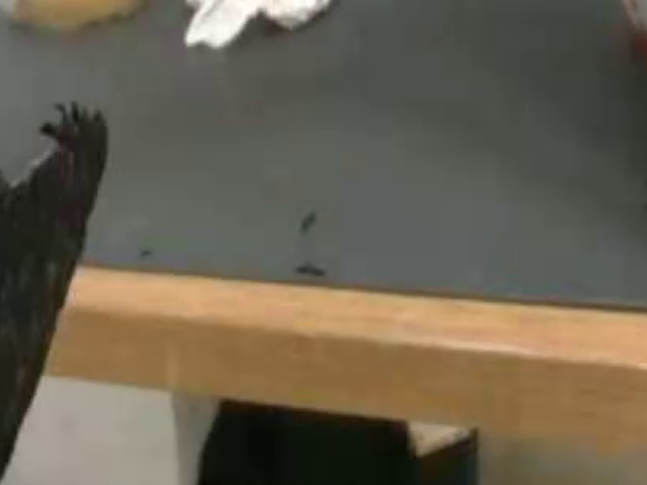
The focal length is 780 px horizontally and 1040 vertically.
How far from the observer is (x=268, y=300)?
25.6cm

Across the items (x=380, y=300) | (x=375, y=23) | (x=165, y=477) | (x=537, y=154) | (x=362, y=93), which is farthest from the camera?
(x=165, y=477)

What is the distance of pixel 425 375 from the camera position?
9.35 inches

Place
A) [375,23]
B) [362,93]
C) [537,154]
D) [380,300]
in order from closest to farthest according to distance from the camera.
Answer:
[380,300] → [537,154] → [362,93] → [375,23]

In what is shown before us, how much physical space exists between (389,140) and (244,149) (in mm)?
64

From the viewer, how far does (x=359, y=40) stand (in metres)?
0.45

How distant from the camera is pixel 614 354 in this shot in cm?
22.4

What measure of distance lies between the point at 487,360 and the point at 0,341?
15.8cm

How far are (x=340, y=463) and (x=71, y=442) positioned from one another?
41.7 cm

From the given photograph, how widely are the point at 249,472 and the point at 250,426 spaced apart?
0.252 ft

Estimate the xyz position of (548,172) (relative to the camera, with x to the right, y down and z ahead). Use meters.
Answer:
(0.092, -0.022, 0.313)

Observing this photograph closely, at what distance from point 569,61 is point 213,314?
0.24m

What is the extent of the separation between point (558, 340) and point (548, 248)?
4.3 cm

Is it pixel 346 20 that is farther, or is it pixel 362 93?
pixel 346 20

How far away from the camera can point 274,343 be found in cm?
24.7

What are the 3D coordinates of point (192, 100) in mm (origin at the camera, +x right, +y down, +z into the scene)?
(-64, -54, 385)

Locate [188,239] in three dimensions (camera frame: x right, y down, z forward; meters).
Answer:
(-0.048, -0.002, 0.286)

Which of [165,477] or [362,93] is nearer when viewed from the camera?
[362,93]

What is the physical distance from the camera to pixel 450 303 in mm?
249

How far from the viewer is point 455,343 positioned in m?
0.23

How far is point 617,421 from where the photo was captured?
228mm

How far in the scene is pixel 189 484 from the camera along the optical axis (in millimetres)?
1254

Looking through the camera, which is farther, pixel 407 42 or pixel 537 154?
pixel 407 42
